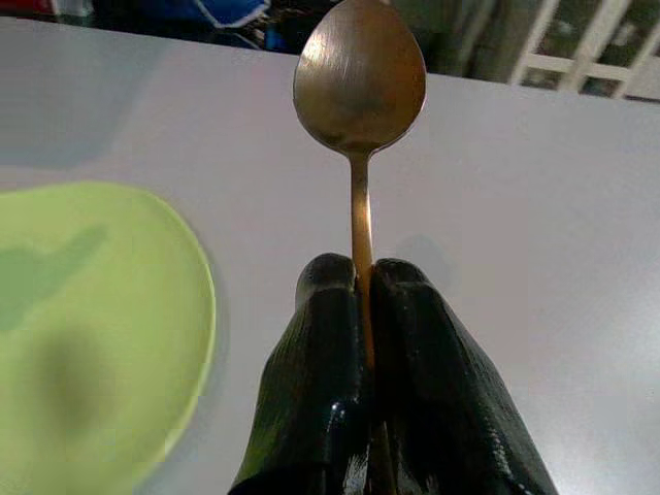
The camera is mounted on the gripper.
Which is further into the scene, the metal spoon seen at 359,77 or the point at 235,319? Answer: The point at 235,319
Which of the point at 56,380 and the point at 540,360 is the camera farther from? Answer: The point at 540,360
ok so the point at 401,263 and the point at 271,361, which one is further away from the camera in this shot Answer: The point at 401,263
